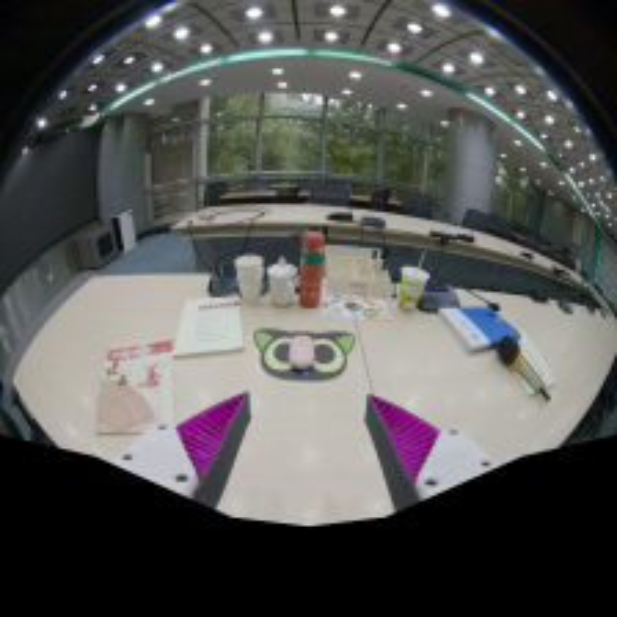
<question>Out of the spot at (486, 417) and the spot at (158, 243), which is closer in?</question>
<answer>the spot at (486, 417)</answer>
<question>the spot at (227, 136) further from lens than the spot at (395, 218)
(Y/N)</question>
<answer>Y</answer>
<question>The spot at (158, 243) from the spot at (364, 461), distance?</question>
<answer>~4.5 meters</answer>
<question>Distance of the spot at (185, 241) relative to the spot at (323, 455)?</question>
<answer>~4.2 meters</answer>
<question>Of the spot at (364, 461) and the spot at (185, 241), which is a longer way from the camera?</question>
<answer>the spot at (185, 241)</answer>
